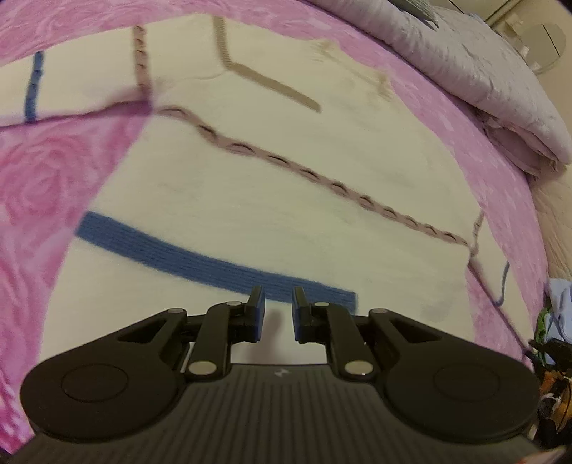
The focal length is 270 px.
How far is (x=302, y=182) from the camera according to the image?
248 mm

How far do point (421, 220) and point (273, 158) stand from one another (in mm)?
211

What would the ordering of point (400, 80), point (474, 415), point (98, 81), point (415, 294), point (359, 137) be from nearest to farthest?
point (474, 415) < point (98, 81) < point (415, 294) < point (359, 137) < point (400, 80)

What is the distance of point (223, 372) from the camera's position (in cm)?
6.0

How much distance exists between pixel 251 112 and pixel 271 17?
0.884ft

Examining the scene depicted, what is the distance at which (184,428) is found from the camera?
4.0 centimetres

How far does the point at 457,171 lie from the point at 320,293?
398 millimetres

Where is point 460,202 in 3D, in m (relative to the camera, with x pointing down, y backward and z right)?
(-0.047, -0.385, 0.310)

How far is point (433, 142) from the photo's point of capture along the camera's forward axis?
412mm

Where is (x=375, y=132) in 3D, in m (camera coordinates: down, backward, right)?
(-0.136, -0.340, 0.132)

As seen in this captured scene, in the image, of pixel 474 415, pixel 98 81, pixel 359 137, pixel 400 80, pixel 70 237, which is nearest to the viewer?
pixel 474 415

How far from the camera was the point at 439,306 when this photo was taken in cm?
28.3

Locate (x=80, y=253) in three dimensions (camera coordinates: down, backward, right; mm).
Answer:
(16, -147, -140)

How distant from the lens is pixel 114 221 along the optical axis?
0.16 metres

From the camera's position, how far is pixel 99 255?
0.15m

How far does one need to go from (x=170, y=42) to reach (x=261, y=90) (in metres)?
0.13

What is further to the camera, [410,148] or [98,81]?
[410,148]

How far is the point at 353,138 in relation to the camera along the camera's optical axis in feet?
1.03

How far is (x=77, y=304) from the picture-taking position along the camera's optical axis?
136mm

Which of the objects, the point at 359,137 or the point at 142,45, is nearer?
the point at 142,45

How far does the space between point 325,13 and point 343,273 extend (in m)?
0.56

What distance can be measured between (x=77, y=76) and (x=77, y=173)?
4.76 inches
